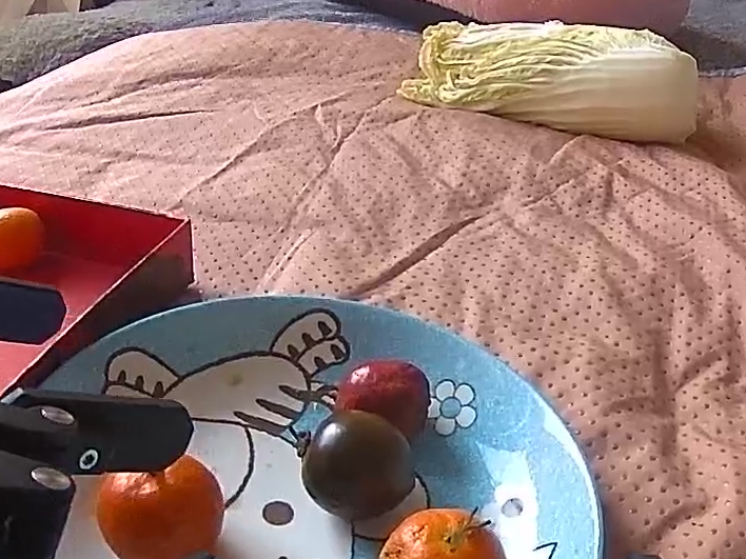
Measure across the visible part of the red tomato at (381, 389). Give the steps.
True size ~ 3.2 cm
Opposite edges: (347, 373), (427, 410)
Size in the image = sqrt((427 - 347)**2 + (410 - 373)**2) = 88 px
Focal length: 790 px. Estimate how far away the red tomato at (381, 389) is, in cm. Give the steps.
Distance from the camera = focal length * true size / size in the image = 790 * 3.2 / 88 = 28.7 cm
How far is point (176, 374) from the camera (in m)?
0.30
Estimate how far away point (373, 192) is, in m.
0.44
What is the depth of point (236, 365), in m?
0.31
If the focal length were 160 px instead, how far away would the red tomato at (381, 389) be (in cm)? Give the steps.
Distance from the camera = focal length * true size / size in the image = 160 * 3.2 / 88 = 5.8 cm
